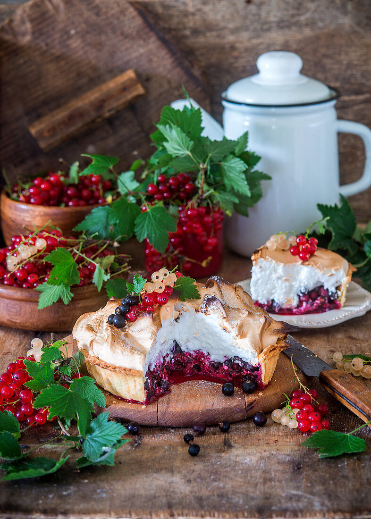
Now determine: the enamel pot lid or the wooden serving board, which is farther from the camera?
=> The enamel pot lid.
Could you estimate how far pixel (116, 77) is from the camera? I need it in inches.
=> 40.5 in.
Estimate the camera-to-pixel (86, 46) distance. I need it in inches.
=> 39.9 in.
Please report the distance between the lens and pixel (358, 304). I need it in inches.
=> 33.1 in.
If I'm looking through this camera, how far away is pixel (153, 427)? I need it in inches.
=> 27.4 in.
